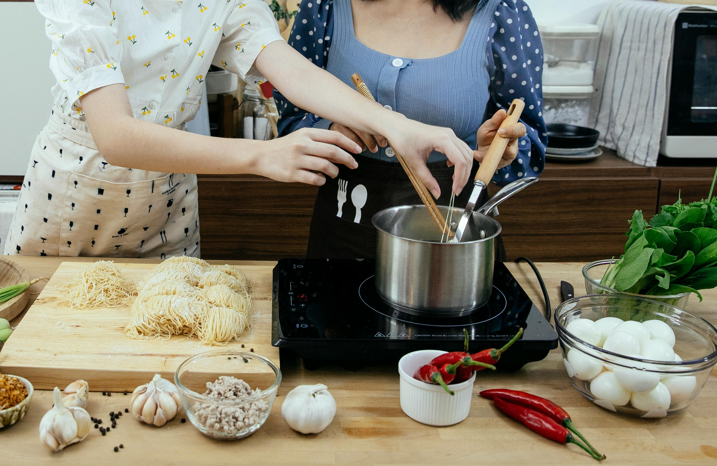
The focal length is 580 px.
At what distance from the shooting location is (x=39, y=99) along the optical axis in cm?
235

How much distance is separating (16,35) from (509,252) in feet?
6.99

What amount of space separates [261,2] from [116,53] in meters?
0.42

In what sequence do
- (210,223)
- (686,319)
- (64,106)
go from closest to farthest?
(686,319)
(64,106)
(210,223)

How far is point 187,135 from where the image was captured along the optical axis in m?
1.07

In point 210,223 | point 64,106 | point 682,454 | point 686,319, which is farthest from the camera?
point 210,223

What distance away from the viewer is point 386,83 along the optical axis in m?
1.38

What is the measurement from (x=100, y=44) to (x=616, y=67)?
6.82 feet

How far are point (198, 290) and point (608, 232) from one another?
6.29ft

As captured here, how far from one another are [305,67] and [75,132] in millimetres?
562

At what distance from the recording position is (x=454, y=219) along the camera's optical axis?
1.14 meters

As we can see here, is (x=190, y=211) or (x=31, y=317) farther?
(x=190, y=211)

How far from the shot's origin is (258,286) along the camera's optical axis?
47.1 inches

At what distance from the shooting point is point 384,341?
887 mm

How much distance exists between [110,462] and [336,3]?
3.82 ft

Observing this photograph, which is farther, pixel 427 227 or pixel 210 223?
pixel 210 223

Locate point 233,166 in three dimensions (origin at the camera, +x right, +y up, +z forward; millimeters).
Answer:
(-229, 122, 1063)

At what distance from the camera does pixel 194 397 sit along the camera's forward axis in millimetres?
743

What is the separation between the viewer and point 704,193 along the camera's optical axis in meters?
2.36

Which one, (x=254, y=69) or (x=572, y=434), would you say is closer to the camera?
(x=572, y=434)

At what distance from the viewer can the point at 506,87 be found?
1.43 metres

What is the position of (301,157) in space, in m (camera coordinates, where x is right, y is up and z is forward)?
(-0.10, 0.13, 1.03)

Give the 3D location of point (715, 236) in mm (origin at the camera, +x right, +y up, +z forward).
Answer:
(628, -6, 1021)
